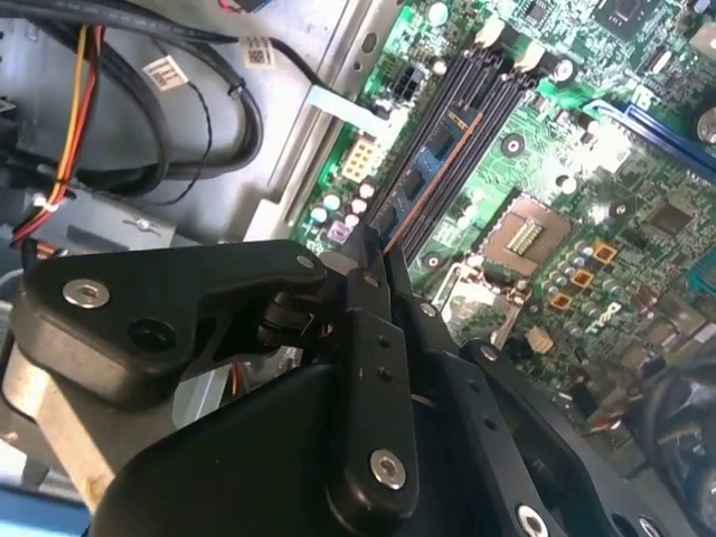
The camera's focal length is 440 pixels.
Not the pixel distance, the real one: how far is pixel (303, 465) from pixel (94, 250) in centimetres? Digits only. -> 17.7
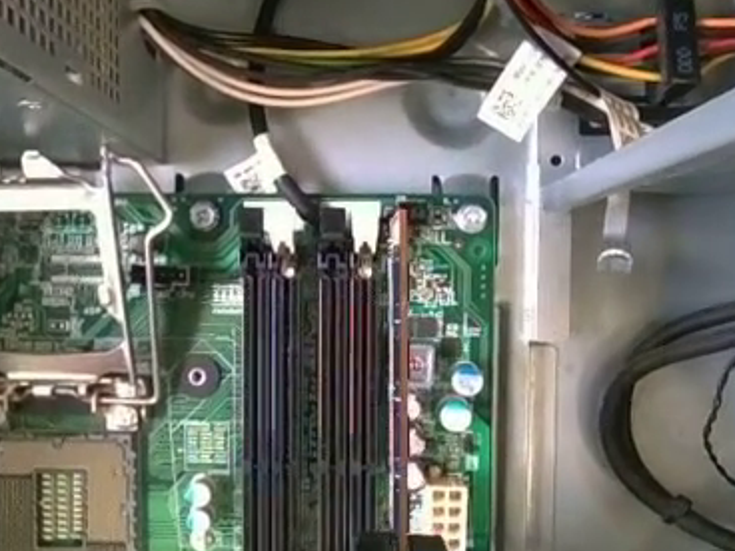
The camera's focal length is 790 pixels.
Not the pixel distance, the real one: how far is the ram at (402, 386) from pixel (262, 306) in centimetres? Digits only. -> 4.2
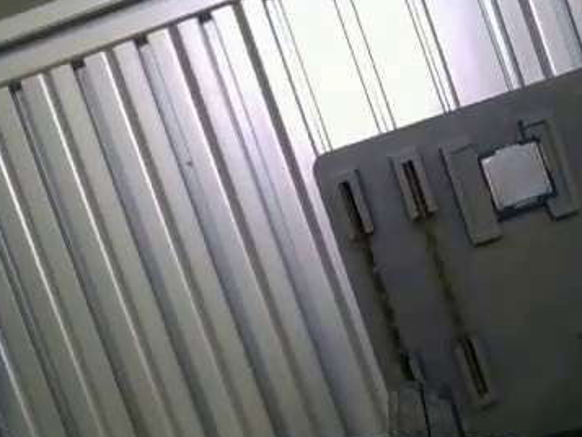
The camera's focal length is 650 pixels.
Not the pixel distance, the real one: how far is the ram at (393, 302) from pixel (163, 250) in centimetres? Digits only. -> 13.8
